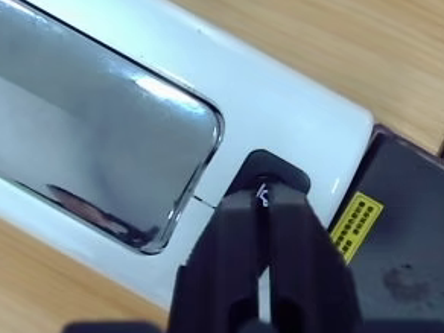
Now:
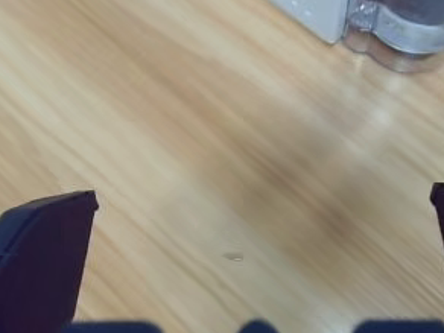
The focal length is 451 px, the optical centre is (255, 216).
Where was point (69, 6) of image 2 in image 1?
[25, 257]
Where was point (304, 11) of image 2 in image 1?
hidden
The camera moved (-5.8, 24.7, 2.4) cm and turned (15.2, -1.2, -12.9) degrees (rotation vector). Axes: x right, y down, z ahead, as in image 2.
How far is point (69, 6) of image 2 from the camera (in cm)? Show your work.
In image 1: (25, 257)
Lens distortion: small
Corrected for the turn = (25, 257) rotated by (-15.2, 1.2, 12.9) degrees = (10, 326)
Parallax in y = 326 - 6 = 320 px
Pixels from centre = 326 - 216 = 110 px
Depth = (focal length × move down - pixels from centre × move ahead) / parallax = (451 × 24.7 - 110 × 2.4) / 320 = (11139.7 - 264) / 320 = 10875.7 / 320 = 34.0 cm
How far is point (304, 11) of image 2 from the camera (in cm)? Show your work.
In image 1: hidden, so can't triangulate
Estimated depth ≈ 29.9 cm
